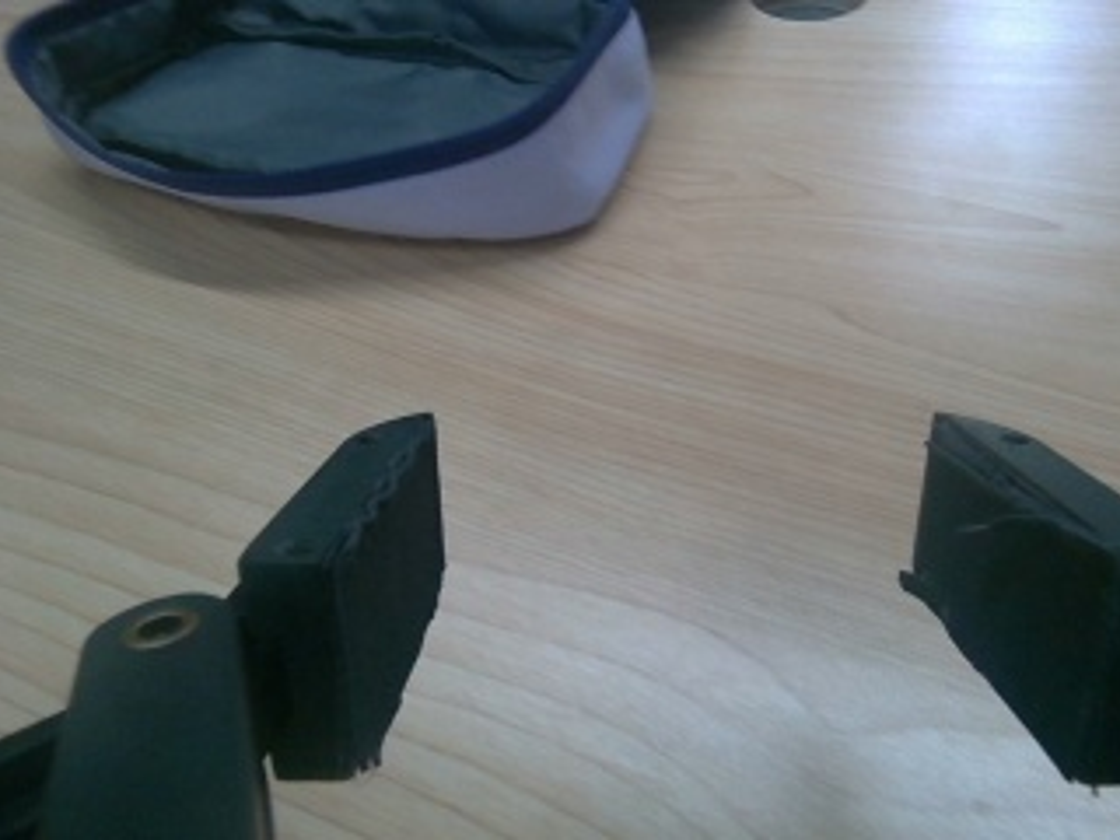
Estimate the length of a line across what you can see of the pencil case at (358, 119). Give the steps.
Physical size ≈ 19.8 cm
Opposite edges: (47, 119), (645, 119)
Size in pixels = 645 − 47 = 598 px
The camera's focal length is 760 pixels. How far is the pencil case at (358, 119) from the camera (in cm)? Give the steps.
Depth = focal length × physical size ÷ size in pixels = 760 × 19.8 ÷ 598 = 25.2 cm
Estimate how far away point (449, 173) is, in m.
0.207
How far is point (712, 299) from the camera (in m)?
0.217
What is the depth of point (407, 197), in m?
0.213
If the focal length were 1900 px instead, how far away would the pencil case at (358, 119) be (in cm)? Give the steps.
Depth = focal length × physical size ÷ size in pixels = 1900 × 19.8 ÷ 598 = 62.9 cm
